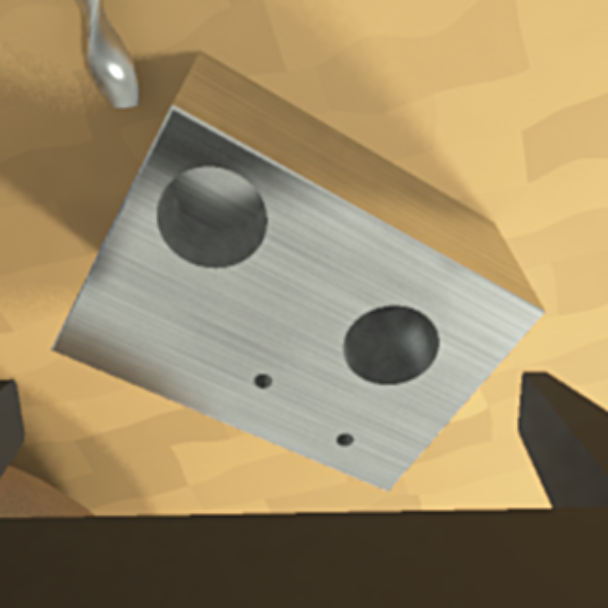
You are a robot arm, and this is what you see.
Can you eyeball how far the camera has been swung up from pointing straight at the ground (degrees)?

31

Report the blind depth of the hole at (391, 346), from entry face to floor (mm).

33

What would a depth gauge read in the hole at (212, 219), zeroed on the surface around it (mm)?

20

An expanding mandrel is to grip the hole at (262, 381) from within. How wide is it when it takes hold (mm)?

5

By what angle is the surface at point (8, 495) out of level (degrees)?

59

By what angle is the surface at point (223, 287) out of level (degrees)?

0

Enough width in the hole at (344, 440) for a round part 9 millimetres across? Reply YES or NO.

NO

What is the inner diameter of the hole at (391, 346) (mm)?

23

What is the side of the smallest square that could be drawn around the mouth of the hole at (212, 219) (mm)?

23

